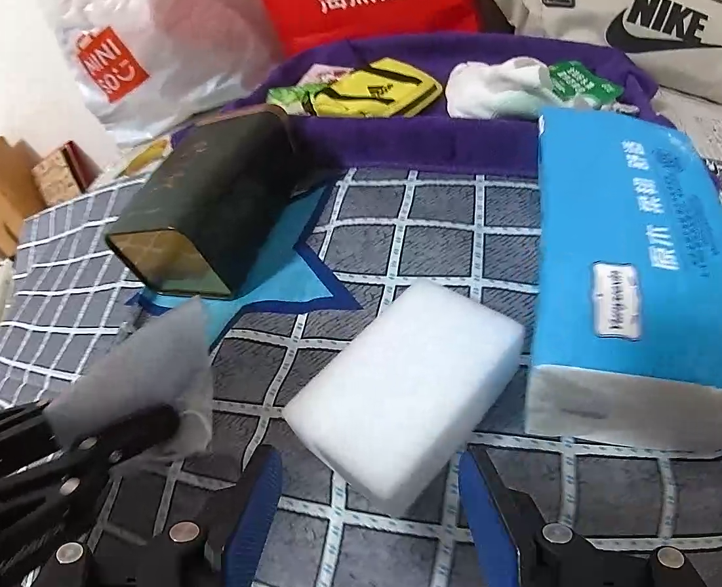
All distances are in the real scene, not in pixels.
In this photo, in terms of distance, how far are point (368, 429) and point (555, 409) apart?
62mm

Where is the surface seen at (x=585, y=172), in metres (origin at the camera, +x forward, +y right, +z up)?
(0.142, 0.090, 0.052)

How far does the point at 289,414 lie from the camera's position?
13.4 centimetres

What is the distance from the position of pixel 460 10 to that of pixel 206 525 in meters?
0.464

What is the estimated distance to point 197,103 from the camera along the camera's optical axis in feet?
1.371

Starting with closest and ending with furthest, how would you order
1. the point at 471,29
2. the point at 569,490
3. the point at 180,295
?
the point at 569,490, the point at 180,295, the point at 471,29

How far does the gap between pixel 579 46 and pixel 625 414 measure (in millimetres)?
362

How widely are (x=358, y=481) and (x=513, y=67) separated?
10.02 inches

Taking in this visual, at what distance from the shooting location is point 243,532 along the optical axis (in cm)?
7.6

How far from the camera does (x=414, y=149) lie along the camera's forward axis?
0.800 feet

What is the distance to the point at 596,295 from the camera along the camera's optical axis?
10.7 cm

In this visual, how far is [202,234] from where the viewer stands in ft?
0.646

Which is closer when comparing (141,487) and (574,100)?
(141,487)

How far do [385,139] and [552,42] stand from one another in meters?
0.234

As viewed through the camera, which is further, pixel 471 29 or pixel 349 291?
pixel 471 29

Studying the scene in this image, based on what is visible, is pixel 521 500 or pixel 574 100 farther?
pixel 574 100

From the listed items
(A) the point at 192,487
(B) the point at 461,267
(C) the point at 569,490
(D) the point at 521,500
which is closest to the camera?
(D) the point at 521,500

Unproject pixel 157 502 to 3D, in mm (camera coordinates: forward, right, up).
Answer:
(158, -100, -97)

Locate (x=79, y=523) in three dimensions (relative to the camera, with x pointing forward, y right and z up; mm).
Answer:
(99, -102, -76)

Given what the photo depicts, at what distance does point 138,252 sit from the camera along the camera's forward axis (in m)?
0.215

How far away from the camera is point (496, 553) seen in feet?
0.238

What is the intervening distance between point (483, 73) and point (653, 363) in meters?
0.256

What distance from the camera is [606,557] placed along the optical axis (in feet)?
0.200
